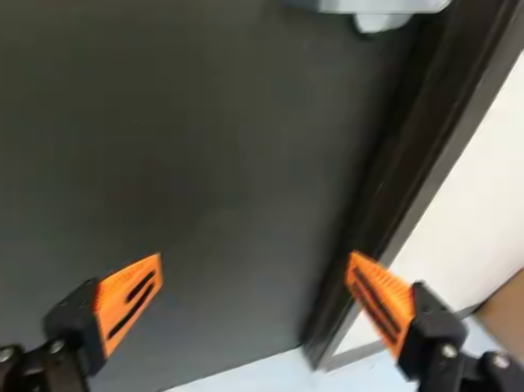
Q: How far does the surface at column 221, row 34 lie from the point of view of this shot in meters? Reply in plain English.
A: The surface at column 221, row 34 has a depth from the camera of 0.243 m.
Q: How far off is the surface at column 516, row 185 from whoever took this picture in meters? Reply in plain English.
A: Seen from the camera, the surface at column 516, row 185 lies at a depth of 0.489 m.
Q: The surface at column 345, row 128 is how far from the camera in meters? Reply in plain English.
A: The estimated depth of the surface at column 345, row 128 from the camera is 0.362 m.
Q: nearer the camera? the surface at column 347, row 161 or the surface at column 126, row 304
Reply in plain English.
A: For the surface at column 347, row 161 versus the surface at column 126, row 304, closer to the camera is the surface at column 126, row 304.
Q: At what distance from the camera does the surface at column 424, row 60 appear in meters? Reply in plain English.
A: The range from the camera to the surface at column 424, row 60 is 0.311 m.
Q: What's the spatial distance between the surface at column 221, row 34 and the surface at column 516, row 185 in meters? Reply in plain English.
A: The Euclidean distance from the surface at column 221, row 34 to the surface at column 516, row 185 measures 0.588 m.
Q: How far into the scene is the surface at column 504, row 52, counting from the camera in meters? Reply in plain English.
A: The depth of the surface at column 504, row 52 is 0.255 m.
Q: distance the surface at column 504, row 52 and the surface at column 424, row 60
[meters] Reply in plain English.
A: The real-world distance between the surface at column 504, row 52 and the surface at column 424, row 60 is approximately 0.074 m.
